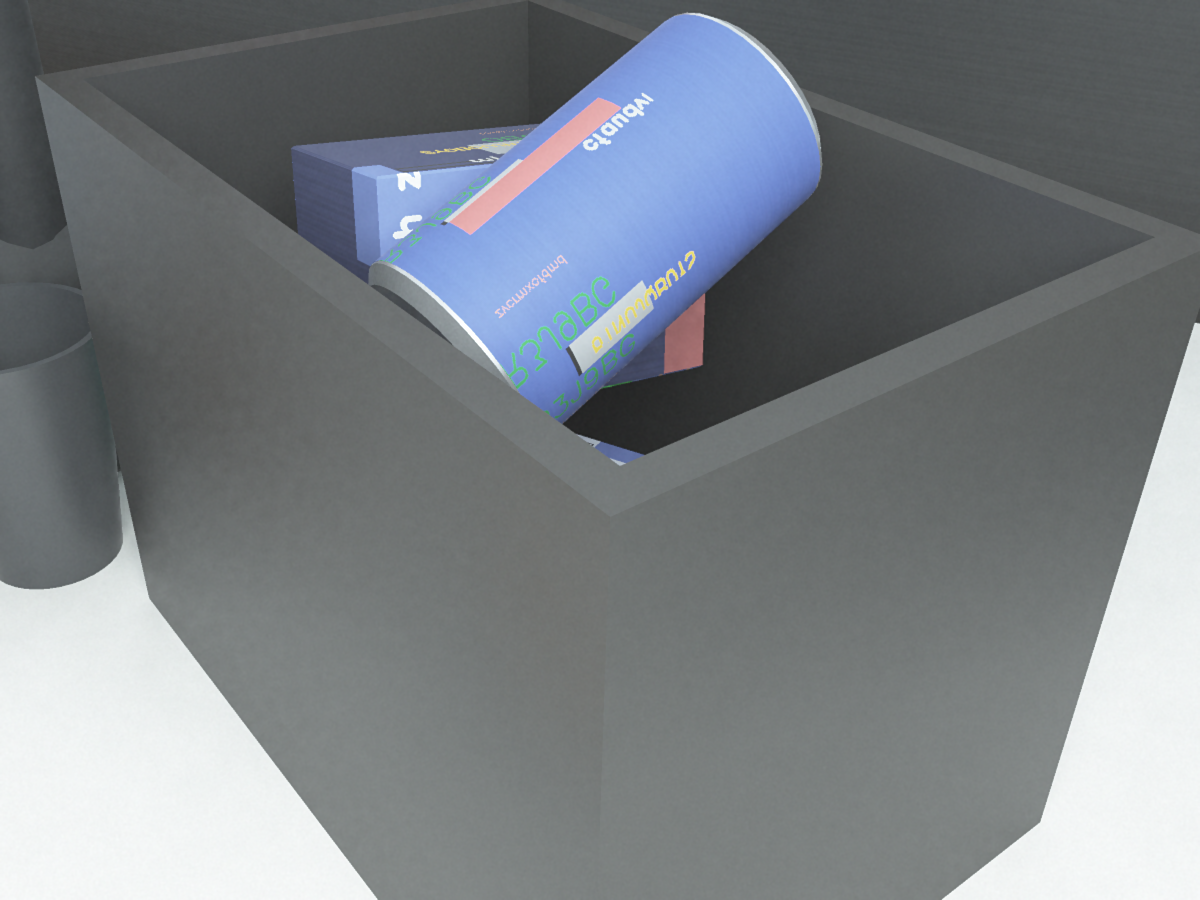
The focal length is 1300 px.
**Question:** Please report how much more distance separates the camera from the surface at (120,275) than from the can at (612,213).
**Answer:** 8.5 centimetres

**Question:** Please report how much more distance separates the camera from the surface at (1192,849) than from the surface at (816,506).
**Answer:** 17.7 centimetres

**Question:** Please report how much more distance separates the camera from the surface at (734,408) than from the surface at (452,223).
**Answer:** 16.0 centimetres

**Question:** Please report how much more distance separates the camera from the surface at (650,405) than from the surface at (562,327).
**Answer:** 20.9 centimetres

